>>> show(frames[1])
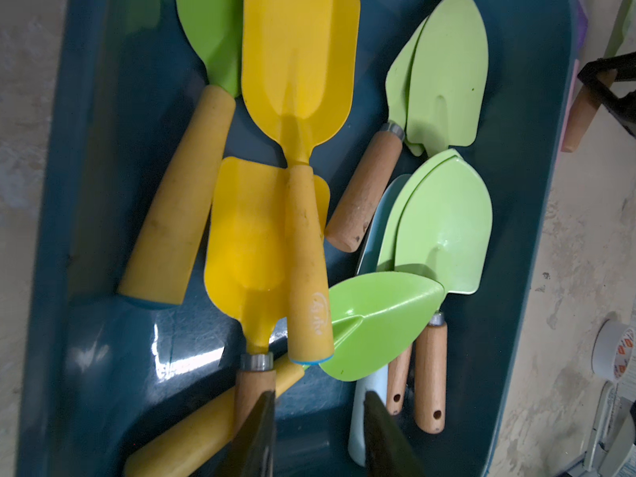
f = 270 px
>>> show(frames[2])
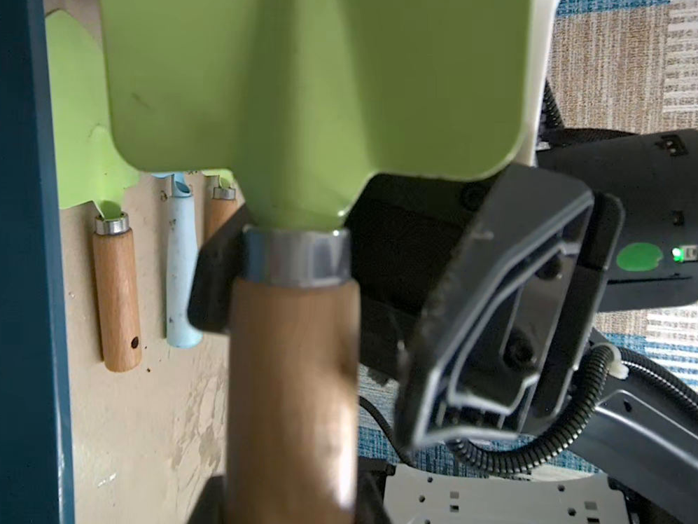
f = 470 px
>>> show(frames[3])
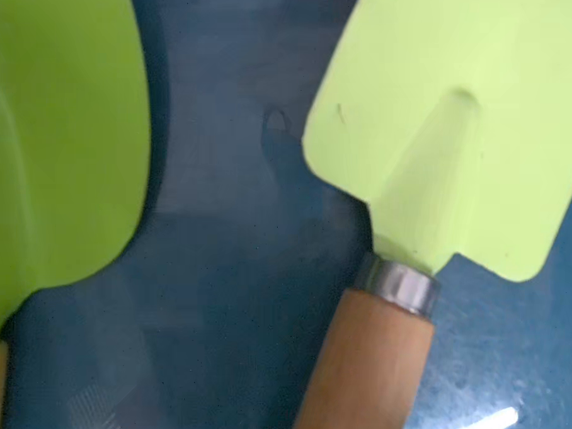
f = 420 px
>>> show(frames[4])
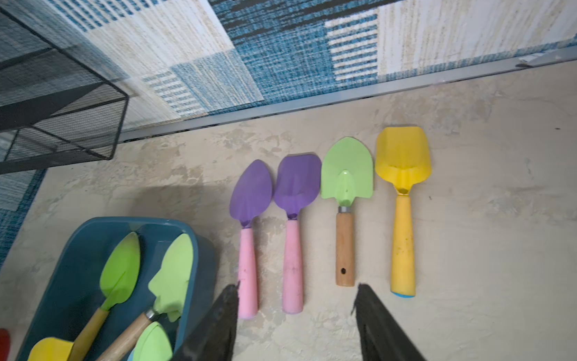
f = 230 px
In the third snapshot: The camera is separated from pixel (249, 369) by 11.4 cm.
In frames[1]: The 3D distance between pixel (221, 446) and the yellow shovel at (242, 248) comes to 10.5 cm.
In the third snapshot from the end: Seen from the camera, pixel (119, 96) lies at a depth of 7.8 cm.
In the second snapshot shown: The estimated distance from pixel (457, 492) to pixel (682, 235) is 32.2 cm.
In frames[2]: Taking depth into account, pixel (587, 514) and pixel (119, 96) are 44.3 cm apart.
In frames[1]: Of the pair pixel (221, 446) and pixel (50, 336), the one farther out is pixel (221, 446).
